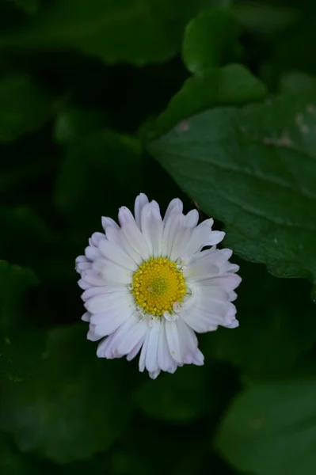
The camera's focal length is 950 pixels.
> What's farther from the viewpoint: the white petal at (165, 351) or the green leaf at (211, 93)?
green leaf
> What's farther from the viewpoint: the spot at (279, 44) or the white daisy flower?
spot at (279, 44)
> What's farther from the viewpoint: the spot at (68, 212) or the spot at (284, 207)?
spot at (68, 212)
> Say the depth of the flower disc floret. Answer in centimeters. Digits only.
13.7
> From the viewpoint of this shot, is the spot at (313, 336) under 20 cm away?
yes
